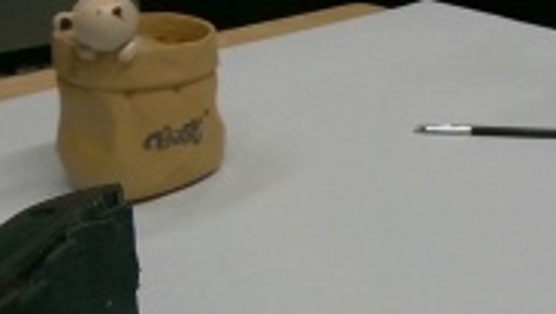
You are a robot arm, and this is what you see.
**Question:** Is the spot at x=306, y=276 at a shallower depth than the spot at x=306, y=104?
**Answer:** Yes

**Question:** Is the stick @ x=527, y=131 at a shallower depth than the spot at x=454, y=43?
**Answer:** Yes

**Question:** Is the spot at x=527, y=279 at a shallower depth than the spot at x=67, y=116?
**Answer:** Yes

**Question:** Is the spot at x=46, y=104 at a shallower depth than the spot at x=122, y=73?
**Answer:** No

**Question:** Let me check the distance from the spot at x=306, y=276 to the stick @ x=527, y=131. In cm, please.
**Answer:** 21.7 centimeters

